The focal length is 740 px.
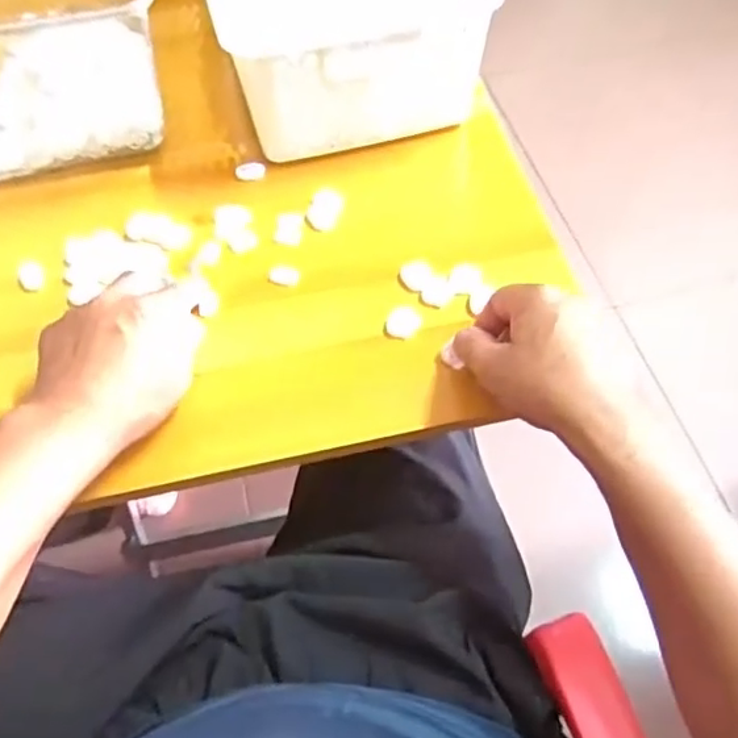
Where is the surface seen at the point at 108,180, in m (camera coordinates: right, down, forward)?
(-0.210, -0.152, 0.594)

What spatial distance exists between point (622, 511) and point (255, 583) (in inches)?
9.09

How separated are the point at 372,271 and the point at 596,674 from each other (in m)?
0.297

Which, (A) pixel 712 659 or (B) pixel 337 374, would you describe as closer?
(A) pixel 712 659

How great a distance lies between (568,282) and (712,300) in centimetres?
72.2

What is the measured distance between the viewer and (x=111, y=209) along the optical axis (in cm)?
58.0

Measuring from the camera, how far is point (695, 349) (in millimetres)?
1119

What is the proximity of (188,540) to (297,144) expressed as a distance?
52.2 centimetres

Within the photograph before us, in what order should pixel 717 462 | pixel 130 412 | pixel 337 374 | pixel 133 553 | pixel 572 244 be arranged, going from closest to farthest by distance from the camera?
pixel 130 412 → pixel 337 374 → pixel 133 553 → pixel 717 462 → pixel 572 244

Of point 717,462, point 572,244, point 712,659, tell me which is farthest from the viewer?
point 572,244

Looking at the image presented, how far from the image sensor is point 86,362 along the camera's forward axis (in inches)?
16.58

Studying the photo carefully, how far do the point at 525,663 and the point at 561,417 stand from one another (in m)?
0.147

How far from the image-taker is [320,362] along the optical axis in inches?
20.17

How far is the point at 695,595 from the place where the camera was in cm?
33.7

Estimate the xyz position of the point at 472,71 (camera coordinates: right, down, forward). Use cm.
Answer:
(8.2, -23.4, 58.0)

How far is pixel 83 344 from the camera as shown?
427 mm

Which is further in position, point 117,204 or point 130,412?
point 117,204

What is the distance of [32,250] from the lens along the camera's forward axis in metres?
0.552

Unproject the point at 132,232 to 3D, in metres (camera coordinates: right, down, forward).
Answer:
(-0.179, -0.103, 0.555)

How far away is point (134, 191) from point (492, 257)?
289mm

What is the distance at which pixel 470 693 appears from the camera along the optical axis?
415 millimetres

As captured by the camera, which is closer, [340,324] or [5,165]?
[340,324]

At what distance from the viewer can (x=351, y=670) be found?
43.2 centimetres
